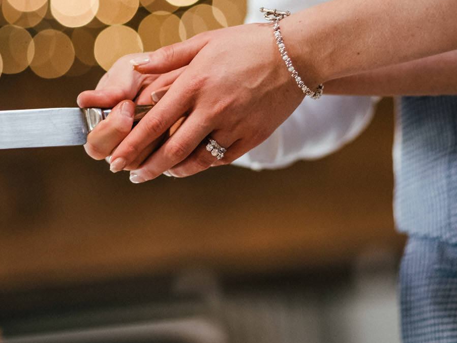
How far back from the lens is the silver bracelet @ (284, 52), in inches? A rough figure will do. 37
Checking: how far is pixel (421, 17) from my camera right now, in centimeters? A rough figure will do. 91
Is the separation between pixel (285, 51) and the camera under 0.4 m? no
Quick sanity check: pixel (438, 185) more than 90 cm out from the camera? yes
